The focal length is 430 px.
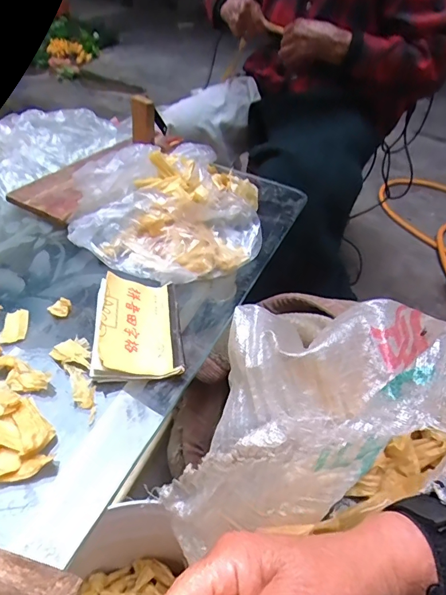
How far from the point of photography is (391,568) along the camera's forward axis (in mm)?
225

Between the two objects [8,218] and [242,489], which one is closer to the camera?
[242,489]

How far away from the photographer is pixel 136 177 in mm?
634

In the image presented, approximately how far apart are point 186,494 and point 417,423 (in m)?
0.23

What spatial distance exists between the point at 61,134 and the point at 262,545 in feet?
2.66

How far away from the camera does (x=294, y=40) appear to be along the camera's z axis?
3.017 ft

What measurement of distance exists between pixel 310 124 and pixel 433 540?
35.81 inches

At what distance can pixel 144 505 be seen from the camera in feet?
1.42

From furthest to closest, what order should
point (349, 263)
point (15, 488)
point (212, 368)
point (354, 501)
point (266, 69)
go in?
point (349, 263) → point (266, 69) → point (212, 368) → point (354, 501) → point (15, 488)

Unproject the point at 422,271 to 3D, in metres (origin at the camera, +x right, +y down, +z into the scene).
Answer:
(0.664, -0.085, 1.421)

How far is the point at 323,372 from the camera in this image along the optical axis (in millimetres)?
392

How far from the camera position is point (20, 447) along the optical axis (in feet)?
1.20

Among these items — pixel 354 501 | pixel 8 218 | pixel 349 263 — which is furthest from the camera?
pixel 349 263

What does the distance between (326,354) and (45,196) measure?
50.1cm

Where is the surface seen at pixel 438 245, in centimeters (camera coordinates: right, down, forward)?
(77.2, -18.8, 152.7)

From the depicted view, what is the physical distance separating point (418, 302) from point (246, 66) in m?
0.87

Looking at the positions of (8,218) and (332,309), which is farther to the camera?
(8,218)

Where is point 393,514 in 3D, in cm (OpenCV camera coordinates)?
(10.3, 13.1, 25.7)

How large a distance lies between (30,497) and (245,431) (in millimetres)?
192

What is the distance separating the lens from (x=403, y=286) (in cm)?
137.8

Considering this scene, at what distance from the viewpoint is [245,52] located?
1.12 metres

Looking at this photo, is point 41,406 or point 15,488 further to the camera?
point 41,406

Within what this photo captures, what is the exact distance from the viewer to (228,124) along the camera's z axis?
109.7 cm
